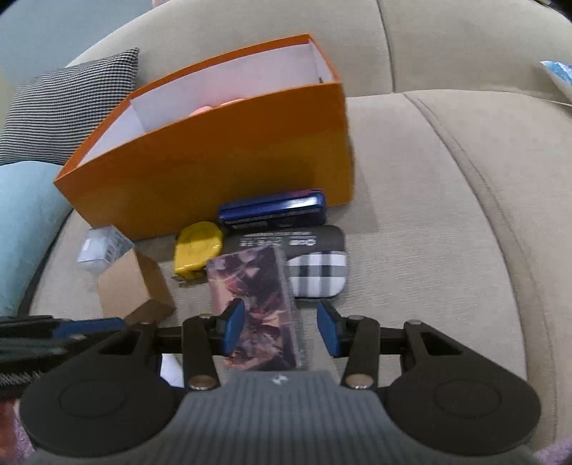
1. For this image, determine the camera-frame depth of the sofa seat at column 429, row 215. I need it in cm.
20.7 centimetres.
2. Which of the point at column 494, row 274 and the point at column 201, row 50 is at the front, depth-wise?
The point at column 494, row 274.
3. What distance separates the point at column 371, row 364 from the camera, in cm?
6.3 centimetres.
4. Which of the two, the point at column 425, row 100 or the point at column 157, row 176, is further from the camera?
The point at column 425, row 100.
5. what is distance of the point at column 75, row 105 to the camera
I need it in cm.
34.5 centimetres.
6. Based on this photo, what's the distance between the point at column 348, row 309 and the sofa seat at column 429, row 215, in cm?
11.3 centimetres.
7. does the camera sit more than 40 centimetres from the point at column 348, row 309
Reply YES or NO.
NO.
